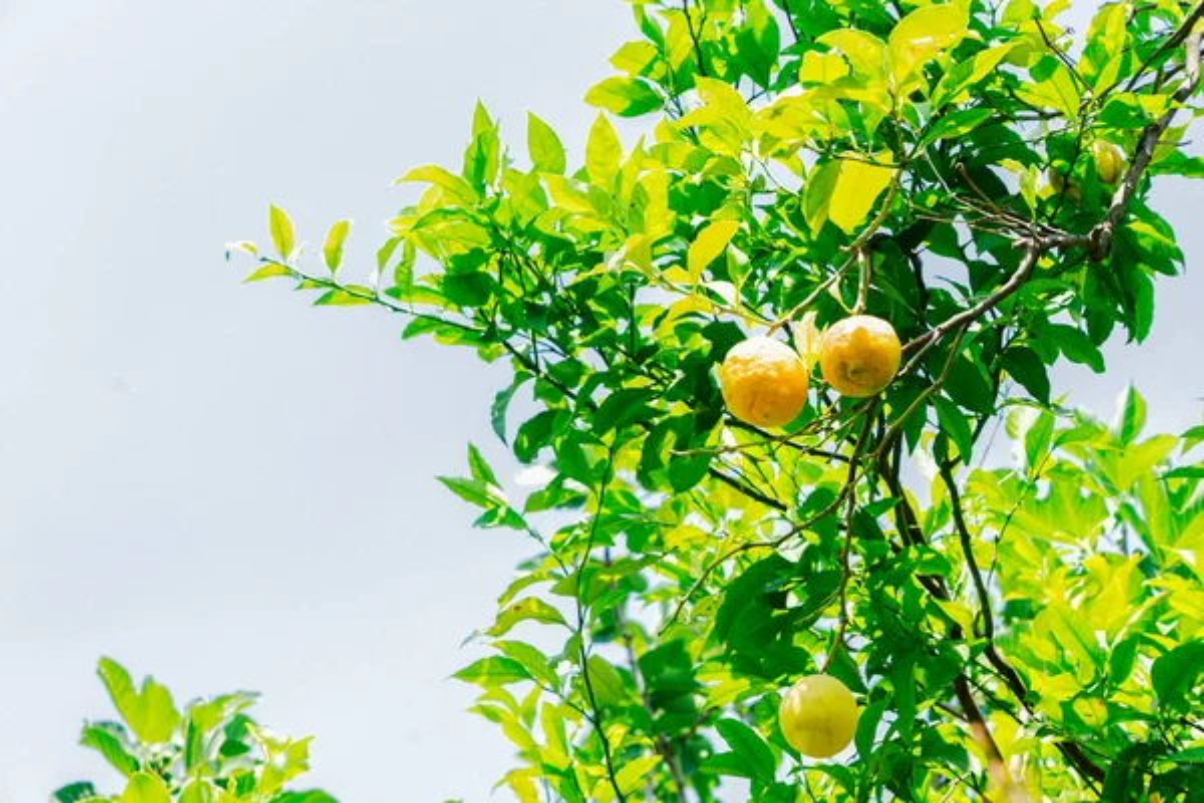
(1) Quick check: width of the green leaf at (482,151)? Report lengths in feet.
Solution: 0.1
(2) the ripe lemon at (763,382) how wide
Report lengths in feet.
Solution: 0.2
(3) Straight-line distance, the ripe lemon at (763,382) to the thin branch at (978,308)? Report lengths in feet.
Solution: 0.6
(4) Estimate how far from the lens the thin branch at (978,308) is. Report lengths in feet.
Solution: 4.7
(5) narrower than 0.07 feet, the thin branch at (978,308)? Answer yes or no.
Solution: Yes.
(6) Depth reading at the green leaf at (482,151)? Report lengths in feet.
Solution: 5.5
